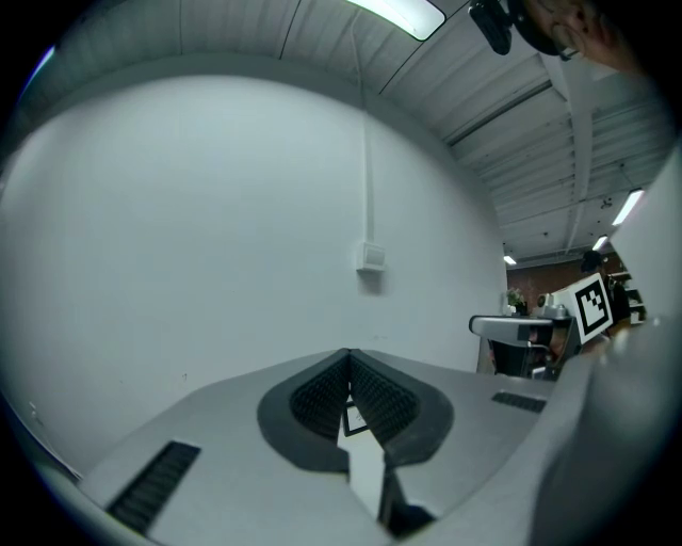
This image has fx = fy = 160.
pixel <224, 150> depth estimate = 0.370 m
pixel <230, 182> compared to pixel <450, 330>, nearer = Pixel <230, 182>
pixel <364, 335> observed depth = 0.502 m
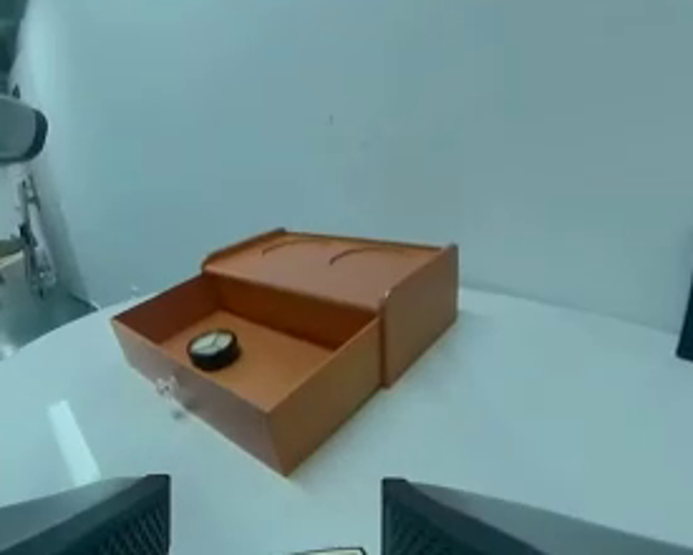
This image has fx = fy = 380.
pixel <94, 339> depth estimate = 0.407 m
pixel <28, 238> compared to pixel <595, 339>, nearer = Pixel <595, 339>
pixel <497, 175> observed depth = 0.417 m
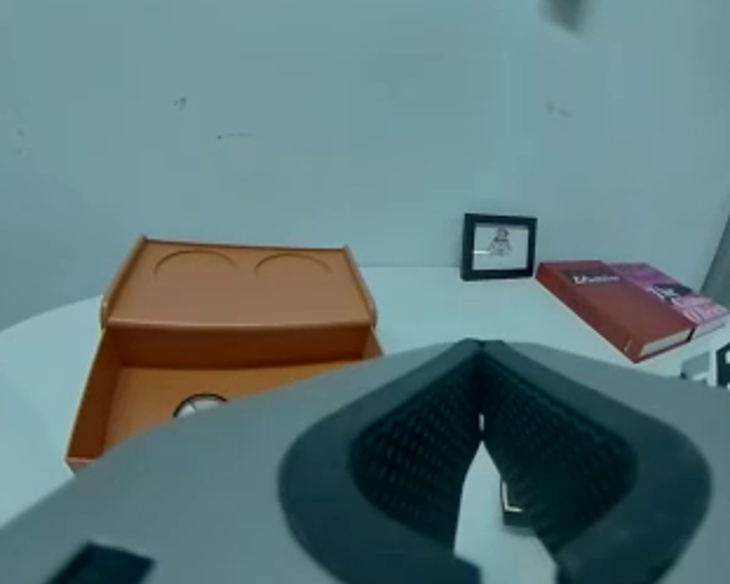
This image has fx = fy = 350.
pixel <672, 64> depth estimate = 0.468 m
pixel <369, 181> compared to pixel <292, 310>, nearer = Pixel <292, 310>
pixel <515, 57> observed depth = 0.435 m
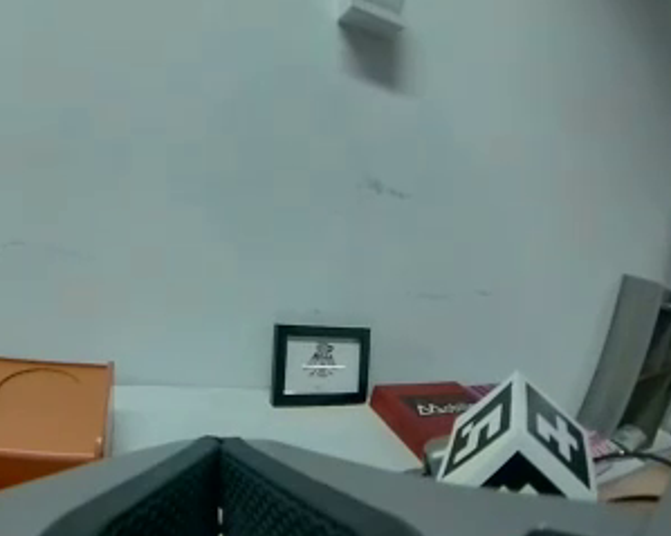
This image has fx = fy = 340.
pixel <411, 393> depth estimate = 0.517 m
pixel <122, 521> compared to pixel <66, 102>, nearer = Pixel <122, 521>
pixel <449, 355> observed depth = 0.641 m
